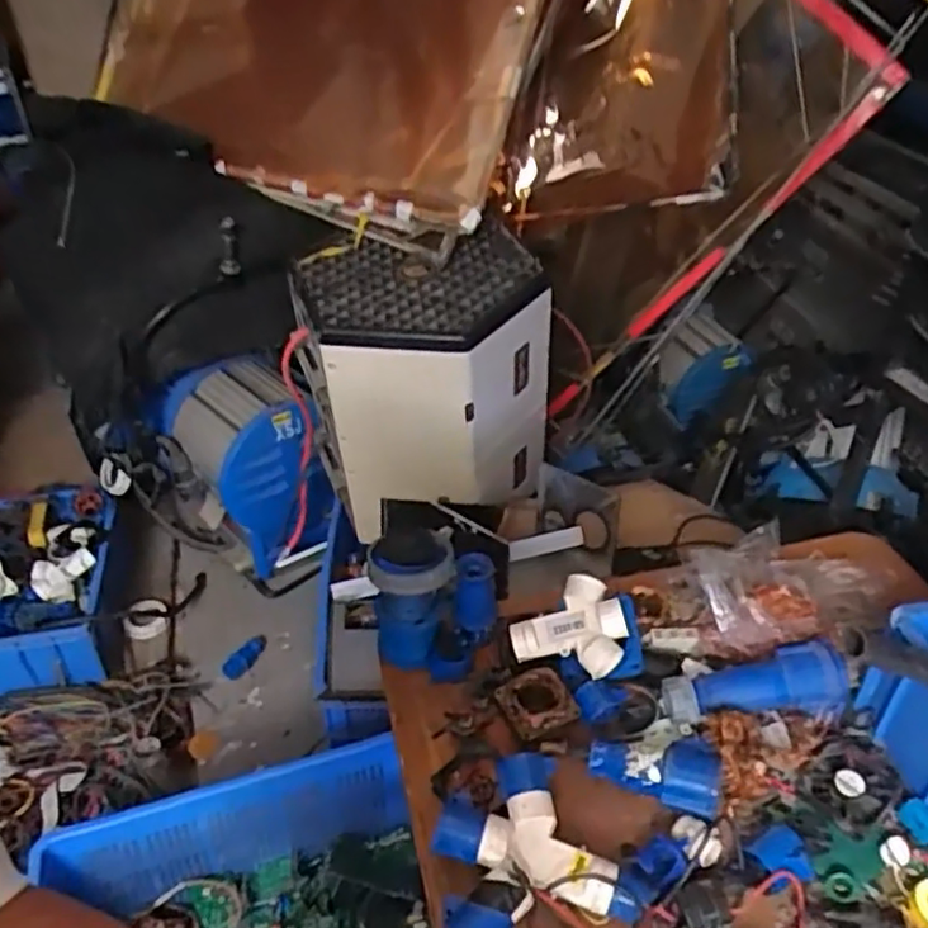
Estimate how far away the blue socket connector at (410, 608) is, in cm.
105.4
